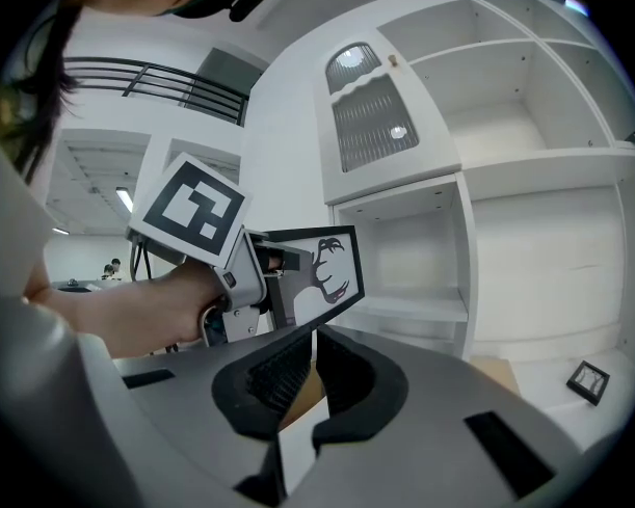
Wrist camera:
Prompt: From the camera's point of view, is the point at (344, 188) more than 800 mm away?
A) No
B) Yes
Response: A) No

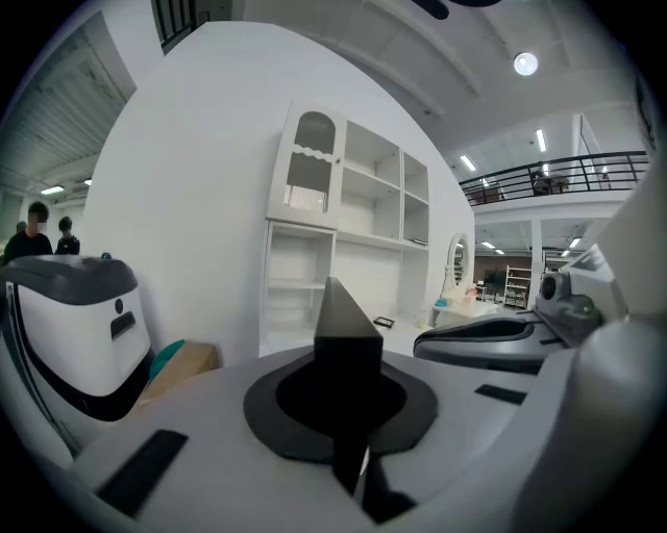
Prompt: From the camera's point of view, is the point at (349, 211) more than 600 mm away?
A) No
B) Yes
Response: B) Yes

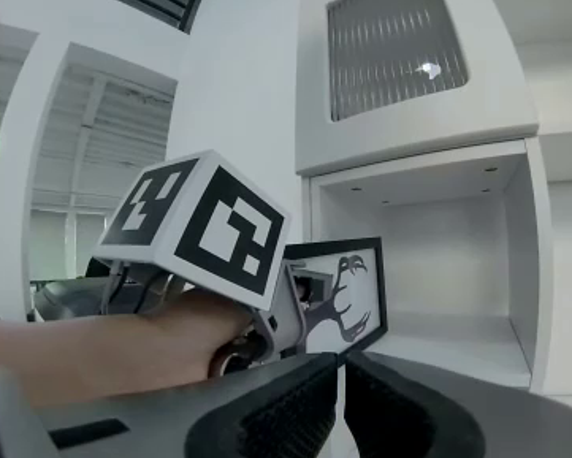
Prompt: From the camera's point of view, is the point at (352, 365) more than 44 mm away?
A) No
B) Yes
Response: B) Yes

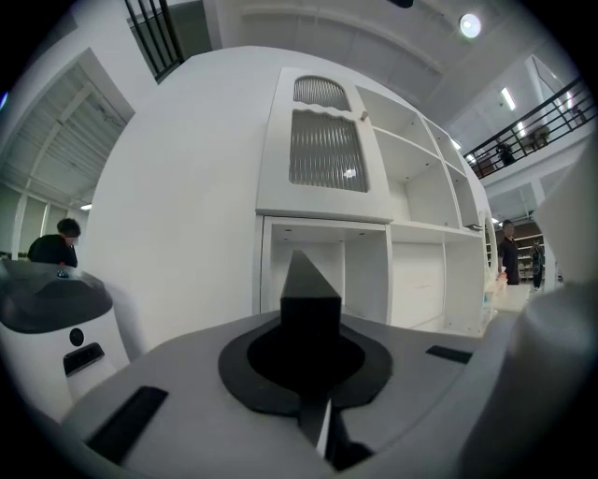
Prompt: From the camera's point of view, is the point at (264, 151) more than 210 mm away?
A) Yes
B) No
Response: A) Yes

